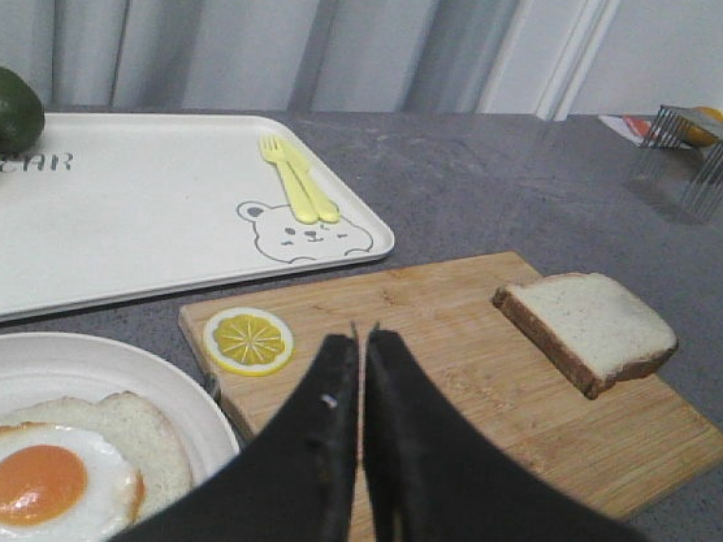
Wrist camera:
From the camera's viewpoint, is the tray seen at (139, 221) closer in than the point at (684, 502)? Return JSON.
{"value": false}

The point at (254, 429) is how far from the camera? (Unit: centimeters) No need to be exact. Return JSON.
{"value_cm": 36}

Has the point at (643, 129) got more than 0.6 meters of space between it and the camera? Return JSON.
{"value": true}

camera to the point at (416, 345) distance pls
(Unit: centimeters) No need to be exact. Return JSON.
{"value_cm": 46}

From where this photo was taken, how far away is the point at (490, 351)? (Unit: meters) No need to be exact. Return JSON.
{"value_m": 0.48}

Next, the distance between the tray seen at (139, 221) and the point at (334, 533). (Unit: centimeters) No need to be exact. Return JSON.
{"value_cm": 48}

